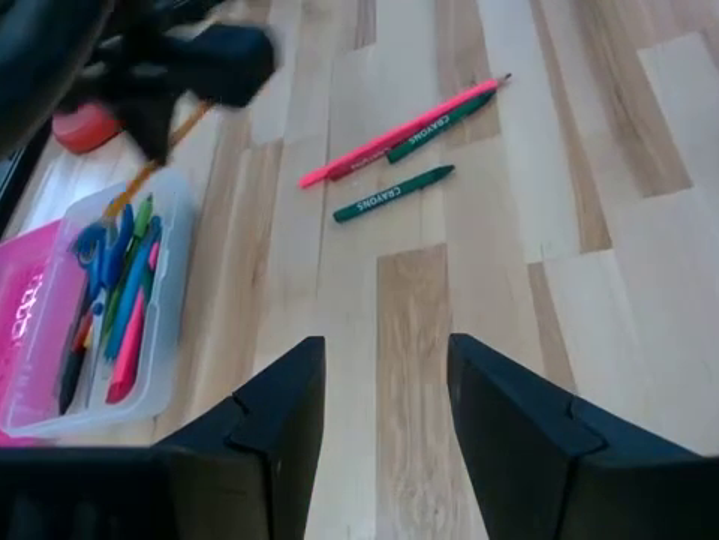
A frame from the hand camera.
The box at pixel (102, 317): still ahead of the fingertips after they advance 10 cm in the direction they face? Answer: Yes.
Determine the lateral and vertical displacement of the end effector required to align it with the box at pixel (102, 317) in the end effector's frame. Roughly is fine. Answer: Left 20 cm / down 10 cm.
